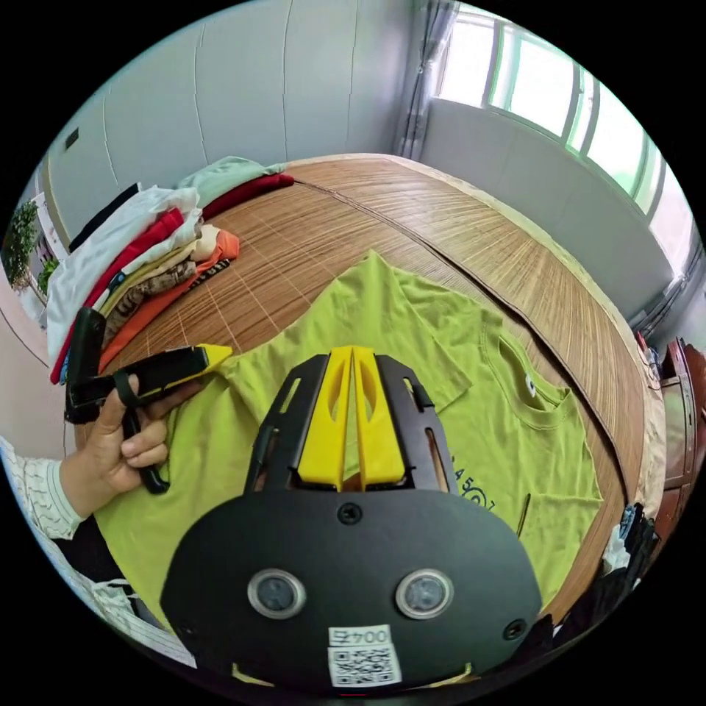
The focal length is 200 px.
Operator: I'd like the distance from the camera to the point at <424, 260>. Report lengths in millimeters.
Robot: 298 millimeters
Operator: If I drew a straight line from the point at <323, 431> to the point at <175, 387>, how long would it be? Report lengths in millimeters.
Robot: 195 millimeters
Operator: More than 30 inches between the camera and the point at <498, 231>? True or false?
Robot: False
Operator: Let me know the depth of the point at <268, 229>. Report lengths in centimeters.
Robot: 32 centimeters
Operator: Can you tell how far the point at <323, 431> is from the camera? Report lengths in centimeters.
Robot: 7 centimeters
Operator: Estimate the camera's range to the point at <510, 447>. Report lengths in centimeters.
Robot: 18 centimeters
